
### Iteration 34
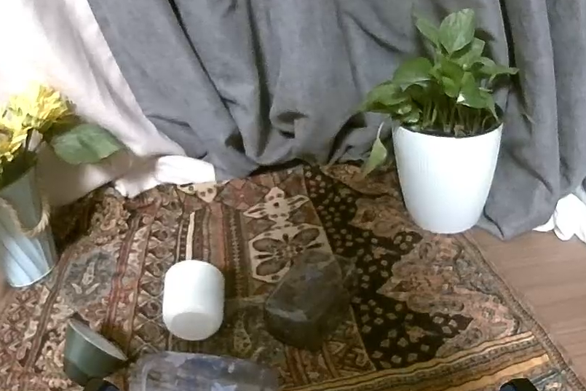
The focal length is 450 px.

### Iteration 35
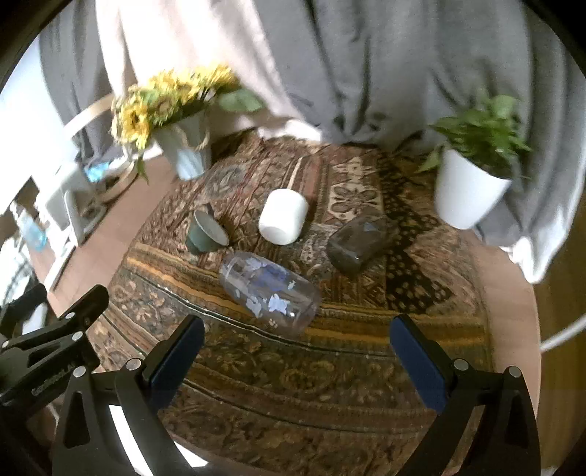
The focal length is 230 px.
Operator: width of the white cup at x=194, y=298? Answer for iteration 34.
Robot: 6.6 cm
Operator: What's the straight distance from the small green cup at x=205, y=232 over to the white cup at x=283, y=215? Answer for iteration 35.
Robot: 11.5 cm
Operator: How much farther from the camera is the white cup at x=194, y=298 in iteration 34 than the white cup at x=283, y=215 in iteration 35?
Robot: 12.5 cm
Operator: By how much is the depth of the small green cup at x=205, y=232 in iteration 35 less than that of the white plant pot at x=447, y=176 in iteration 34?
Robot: 20.2 cm
